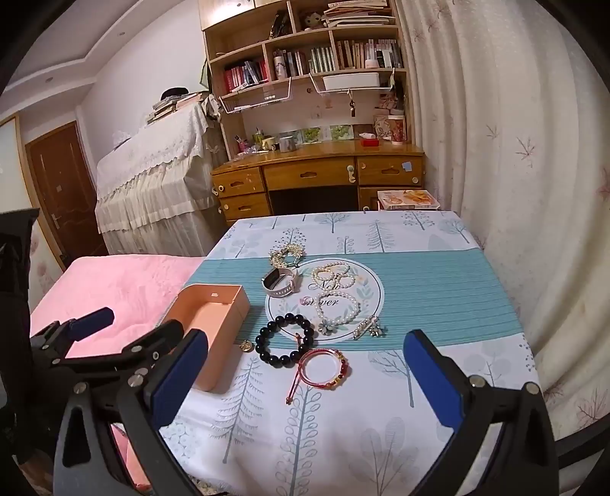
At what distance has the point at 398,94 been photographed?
1072mm

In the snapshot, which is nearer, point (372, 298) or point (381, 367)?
point (381, 367)

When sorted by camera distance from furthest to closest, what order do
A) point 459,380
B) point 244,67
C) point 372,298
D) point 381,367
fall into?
point 244,67 > point 372,298 > point 381,367 > point 459,380

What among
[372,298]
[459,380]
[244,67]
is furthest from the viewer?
[244,67]

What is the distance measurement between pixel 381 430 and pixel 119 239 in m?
2.297

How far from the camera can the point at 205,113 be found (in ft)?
3.782

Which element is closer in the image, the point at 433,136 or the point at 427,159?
the point at 433,136

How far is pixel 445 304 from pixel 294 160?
1.014 metres

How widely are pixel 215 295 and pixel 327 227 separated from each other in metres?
0.318

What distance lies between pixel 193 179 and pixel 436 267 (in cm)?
136.2

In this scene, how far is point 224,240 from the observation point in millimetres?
619

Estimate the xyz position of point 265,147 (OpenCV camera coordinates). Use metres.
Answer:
(-0.273, -0.779, 1.423)

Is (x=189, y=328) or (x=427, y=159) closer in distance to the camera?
(x=189, y=328)

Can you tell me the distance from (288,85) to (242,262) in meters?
1.248

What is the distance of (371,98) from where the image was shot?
1202 millimetres

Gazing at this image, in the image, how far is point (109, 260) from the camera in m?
0.983

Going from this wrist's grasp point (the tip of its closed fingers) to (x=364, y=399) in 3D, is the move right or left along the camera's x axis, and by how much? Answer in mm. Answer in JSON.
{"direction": "right", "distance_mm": 69}

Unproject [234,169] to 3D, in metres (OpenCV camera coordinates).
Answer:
(-0.398, -0.522, 1.185)

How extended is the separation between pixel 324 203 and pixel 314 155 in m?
0.275

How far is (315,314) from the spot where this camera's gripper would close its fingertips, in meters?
0.238

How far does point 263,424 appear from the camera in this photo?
0.229 metres

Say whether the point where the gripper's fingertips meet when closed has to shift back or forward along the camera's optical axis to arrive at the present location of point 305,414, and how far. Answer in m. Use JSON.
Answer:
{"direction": "forward", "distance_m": 0.106}

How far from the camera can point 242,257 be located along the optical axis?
0.533 m

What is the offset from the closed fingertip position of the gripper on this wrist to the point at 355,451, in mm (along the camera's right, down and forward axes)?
(52, 167, 57)

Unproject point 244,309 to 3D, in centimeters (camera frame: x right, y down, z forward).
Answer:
(-10.3, 7.7, 37.7)

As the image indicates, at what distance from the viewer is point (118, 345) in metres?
0.510

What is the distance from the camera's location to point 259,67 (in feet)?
3.578
